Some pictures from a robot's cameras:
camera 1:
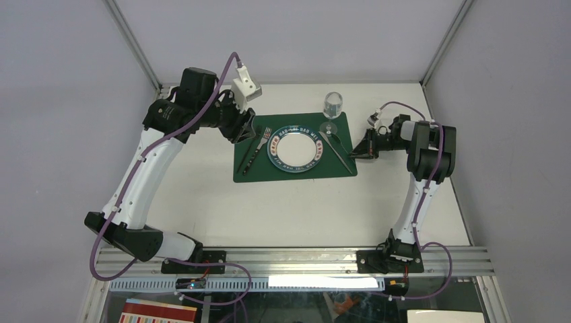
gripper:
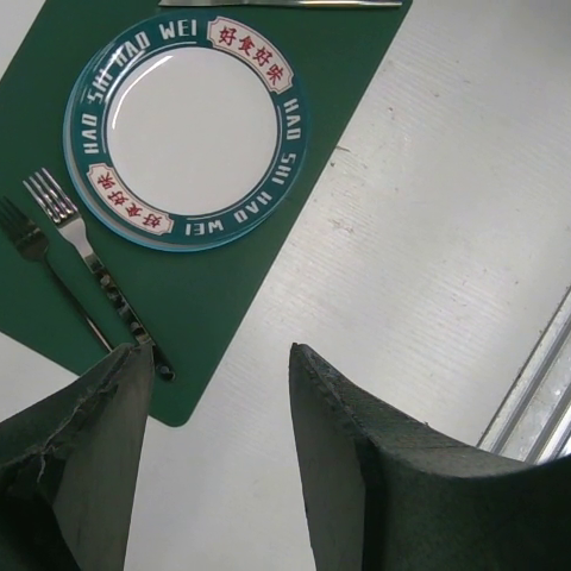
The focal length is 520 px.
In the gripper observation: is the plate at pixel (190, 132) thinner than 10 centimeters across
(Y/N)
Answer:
N
